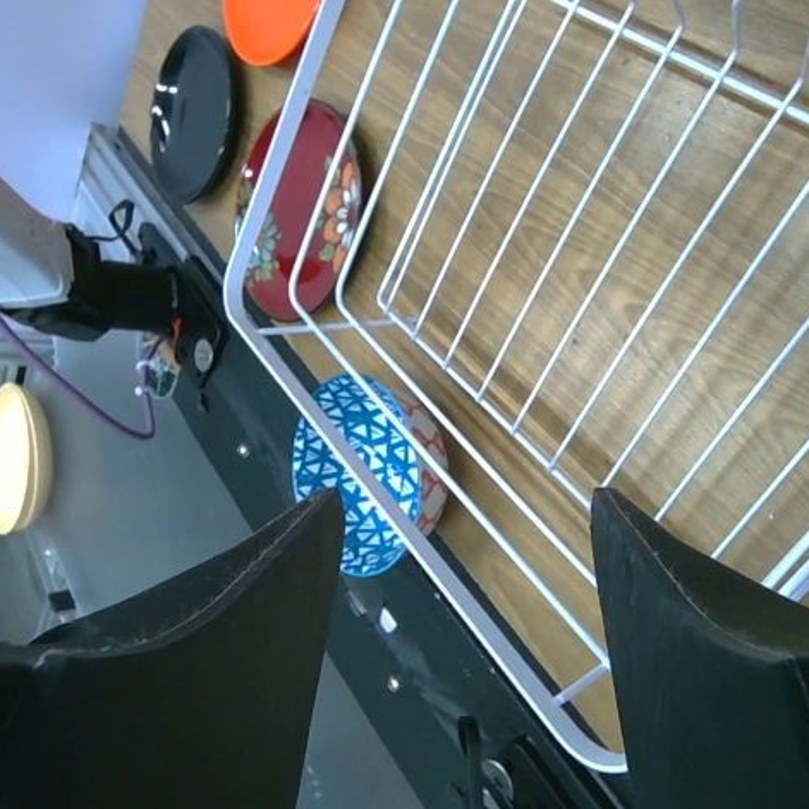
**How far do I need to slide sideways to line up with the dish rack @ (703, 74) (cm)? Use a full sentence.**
The side offset from the fingertips to the dish rack @ (703, 74) works out to 10.5 centimetres right.

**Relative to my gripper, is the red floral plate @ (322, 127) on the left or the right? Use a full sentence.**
The lateral correction needed for the red floral plate @ (322, 127) is to the left.

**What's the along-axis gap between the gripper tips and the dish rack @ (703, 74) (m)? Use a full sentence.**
Moving straight along its axis, the tool tip reaches the level of the dish rack @ (703, 74) after 0.236 metres.

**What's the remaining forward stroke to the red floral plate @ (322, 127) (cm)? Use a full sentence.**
The forward distance from the fingertips along the gripper's axis to the red floral plate @ (322, 127) is 38.1 centimetres.

